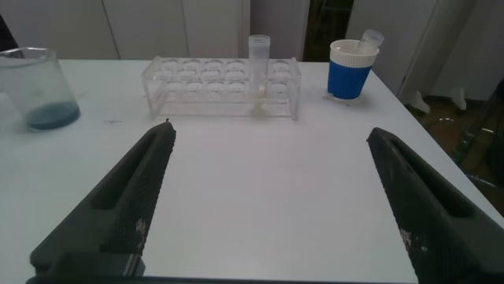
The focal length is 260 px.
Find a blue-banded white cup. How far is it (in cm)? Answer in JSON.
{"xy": [350, 64], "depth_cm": 40.7}
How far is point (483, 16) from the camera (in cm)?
148.5
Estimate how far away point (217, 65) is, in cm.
42.0
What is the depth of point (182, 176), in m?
0.316
